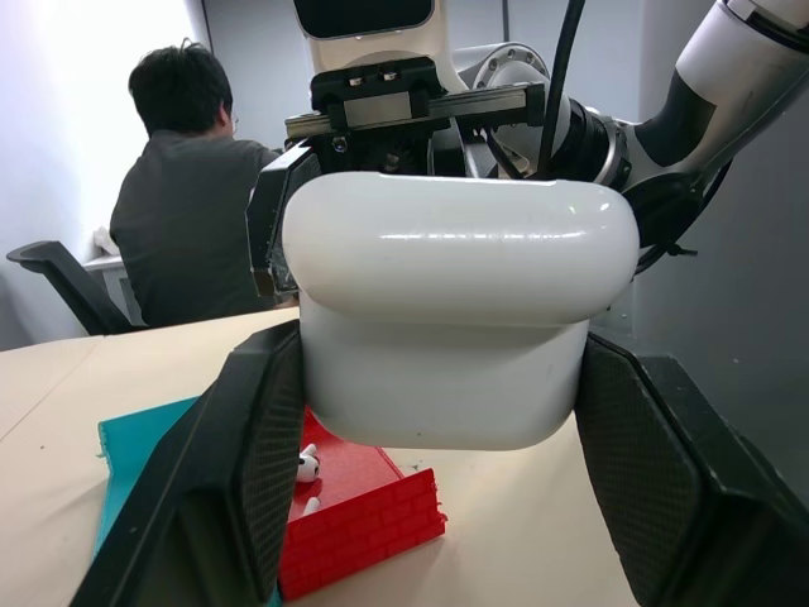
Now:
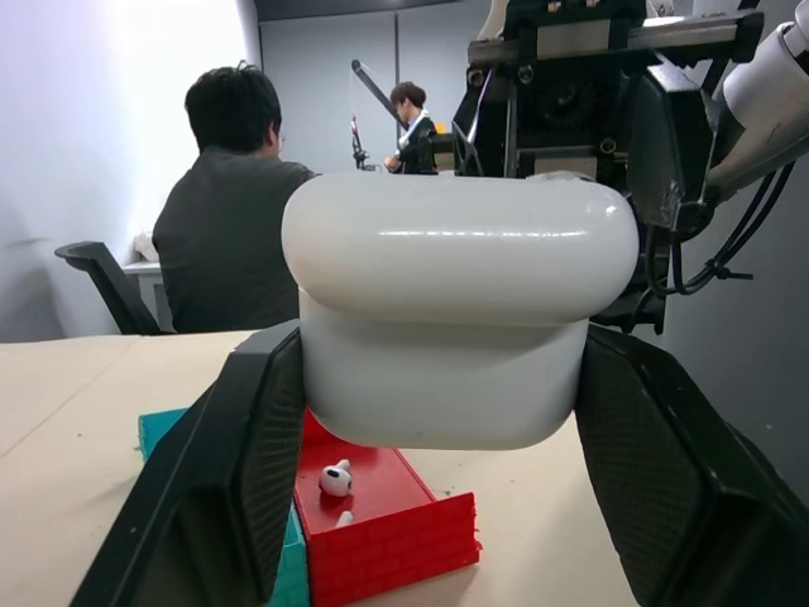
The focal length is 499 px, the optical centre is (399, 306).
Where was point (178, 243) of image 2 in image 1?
[137, 235]
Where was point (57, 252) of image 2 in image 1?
[9, 256]
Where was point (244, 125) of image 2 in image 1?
[192, 106]
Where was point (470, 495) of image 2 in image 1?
[430, 470]
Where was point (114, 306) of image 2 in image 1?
[77, 307]
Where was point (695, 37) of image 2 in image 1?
moved
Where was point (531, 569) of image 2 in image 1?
[498, 535]
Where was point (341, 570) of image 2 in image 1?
[306, 558]
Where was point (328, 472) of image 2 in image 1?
hidden
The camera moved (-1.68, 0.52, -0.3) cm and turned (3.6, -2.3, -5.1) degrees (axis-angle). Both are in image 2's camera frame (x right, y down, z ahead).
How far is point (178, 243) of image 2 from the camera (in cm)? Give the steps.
Same point in image 1: (137, 235)
Lens distortion: small
With the camera's turn undone = (137, 235) rotated by (-3.6, 2.3, 5.1) degrees = (170, 246)
Disparity in x = 170 - 178 = -8 px, too small to triangulate
Estimated depth: about 93.4 cm
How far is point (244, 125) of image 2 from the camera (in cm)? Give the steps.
Same point in image 1: (192, 106)
Lens distortion: small
With the camera's turn undone = (192, 106) rotated by (-3.6, 2.3, 5.1) degrees = (236, 128)
Disparity in x = 236 - 244 = -8 px, too small to triangulate
Estimated depth: about 104.5 cm
